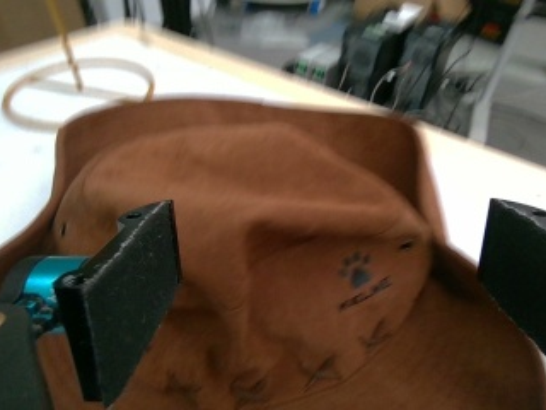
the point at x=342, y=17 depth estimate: 2.6 m.
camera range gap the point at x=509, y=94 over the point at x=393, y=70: 0.4 m.
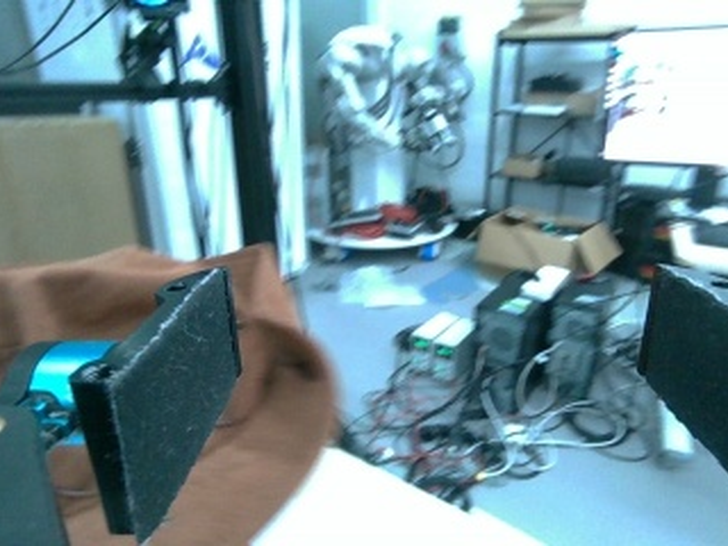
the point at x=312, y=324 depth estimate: 2.3 m.
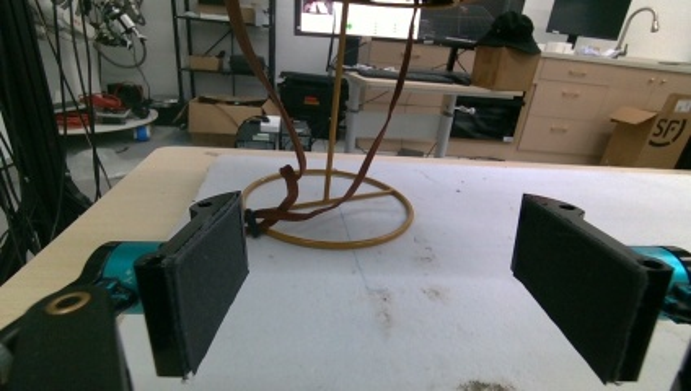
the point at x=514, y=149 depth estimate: 2.9 m.
